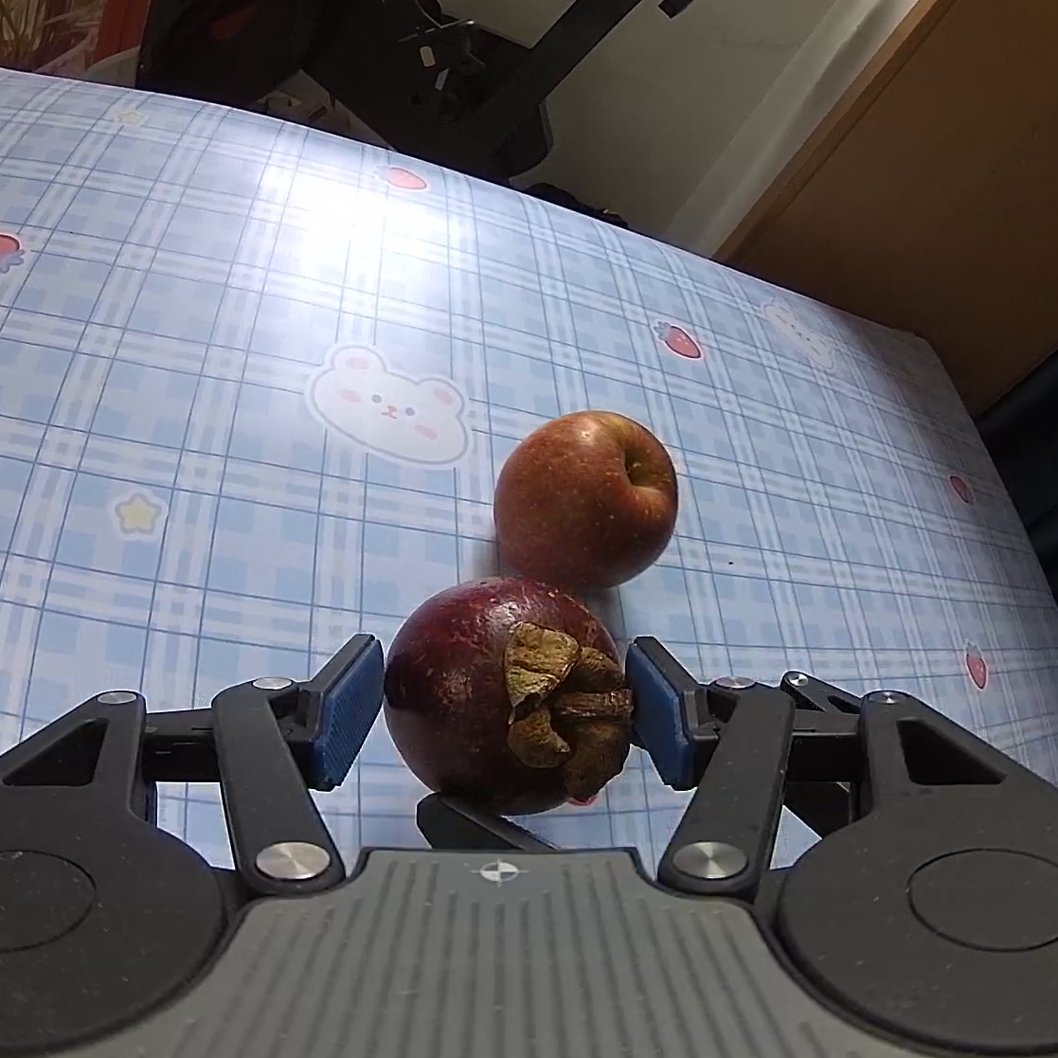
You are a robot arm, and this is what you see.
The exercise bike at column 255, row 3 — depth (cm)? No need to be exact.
83 cm
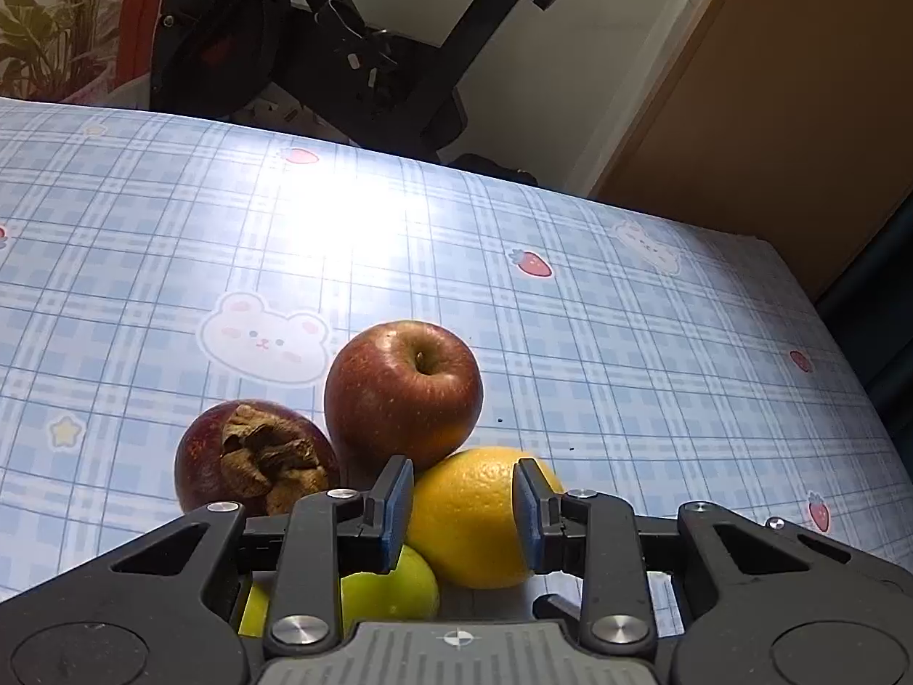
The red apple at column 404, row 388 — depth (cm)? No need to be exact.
20 cm
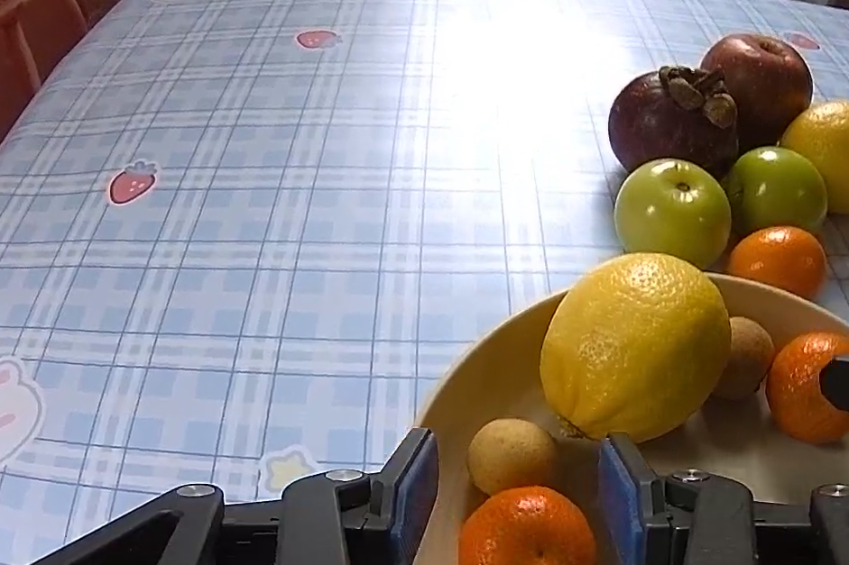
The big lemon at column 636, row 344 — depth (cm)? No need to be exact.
18 cm
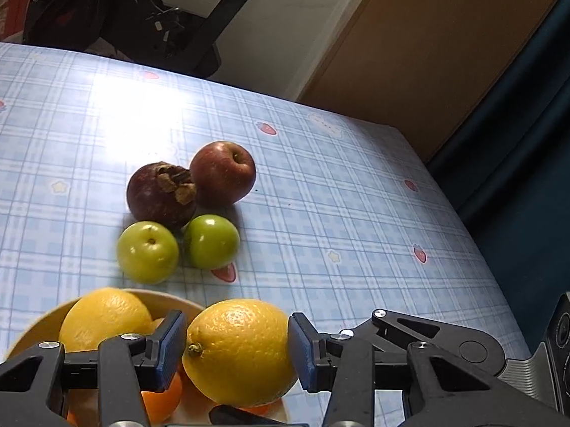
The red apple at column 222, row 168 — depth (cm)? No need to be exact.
33 cm
